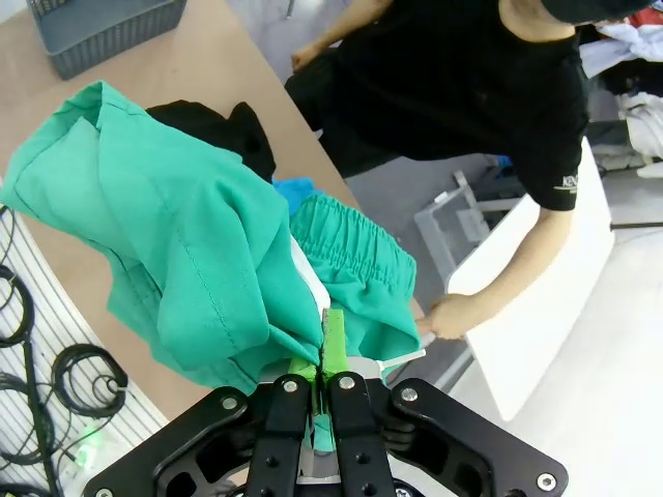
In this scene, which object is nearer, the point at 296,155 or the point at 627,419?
the point at 296,155

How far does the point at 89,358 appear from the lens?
2.231ft

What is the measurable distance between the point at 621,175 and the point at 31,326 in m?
3.604

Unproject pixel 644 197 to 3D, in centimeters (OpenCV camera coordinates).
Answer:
(241.9, -45.1, 221.1)

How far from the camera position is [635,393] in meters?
1.252

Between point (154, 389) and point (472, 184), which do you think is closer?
point (154, 389)

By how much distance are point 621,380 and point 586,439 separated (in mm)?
372

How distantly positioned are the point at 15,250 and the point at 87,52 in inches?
17.90

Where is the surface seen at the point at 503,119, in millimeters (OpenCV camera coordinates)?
(282, -227, 561)

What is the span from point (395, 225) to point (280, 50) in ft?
3.561

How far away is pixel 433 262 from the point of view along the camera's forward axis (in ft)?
6.706

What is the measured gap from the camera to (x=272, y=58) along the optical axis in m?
1.678

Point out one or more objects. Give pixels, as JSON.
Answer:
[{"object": "emerald green bottoms", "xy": [188, 250]}]

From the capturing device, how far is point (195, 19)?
681mm

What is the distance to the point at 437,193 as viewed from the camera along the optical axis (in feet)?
6.851

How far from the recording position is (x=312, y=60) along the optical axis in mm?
874

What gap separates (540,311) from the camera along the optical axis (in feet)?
3.594

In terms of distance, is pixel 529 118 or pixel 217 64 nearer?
pixel 529 118
